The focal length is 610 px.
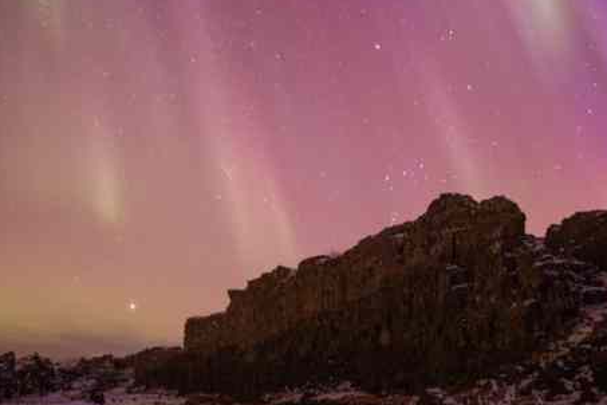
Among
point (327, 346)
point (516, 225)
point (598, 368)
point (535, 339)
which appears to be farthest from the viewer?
point (327, 346)

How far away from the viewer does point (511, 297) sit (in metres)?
42.8

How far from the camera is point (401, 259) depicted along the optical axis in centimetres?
5781

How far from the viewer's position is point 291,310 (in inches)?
2894

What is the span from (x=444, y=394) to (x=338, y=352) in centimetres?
1976

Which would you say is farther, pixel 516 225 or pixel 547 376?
pixel 516 225

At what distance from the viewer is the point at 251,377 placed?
7313cm

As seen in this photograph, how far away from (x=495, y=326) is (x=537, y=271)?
4.80m

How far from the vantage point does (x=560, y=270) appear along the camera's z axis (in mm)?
41822

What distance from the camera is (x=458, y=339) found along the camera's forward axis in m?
45.0

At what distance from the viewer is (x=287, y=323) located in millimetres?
72687

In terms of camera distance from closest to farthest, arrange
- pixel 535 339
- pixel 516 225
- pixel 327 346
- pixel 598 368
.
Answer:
1. pixel 598 368
2. pixel 535 339
3. pixel 516 225
4. pixel 327 346

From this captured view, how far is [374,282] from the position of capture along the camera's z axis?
2369 inches

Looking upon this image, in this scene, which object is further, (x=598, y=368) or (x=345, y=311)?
(x=345, y=311)

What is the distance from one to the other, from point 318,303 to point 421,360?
22075 millimetres

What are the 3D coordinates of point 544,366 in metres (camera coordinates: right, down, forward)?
(14.08, 9.56, 36.52)

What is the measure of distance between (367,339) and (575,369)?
76.7 ft

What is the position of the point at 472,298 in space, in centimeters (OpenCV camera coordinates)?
(1257, 711, 4627)

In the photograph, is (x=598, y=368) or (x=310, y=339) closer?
(x=598, y=368)

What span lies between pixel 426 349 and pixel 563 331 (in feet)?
39.0

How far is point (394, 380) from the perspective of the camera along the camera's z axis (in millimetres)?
48749

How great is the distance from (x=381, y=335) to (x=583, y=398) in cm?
2420

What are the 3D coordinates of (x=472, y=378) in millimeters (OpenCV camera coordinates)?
(11253, 11724, 41689)
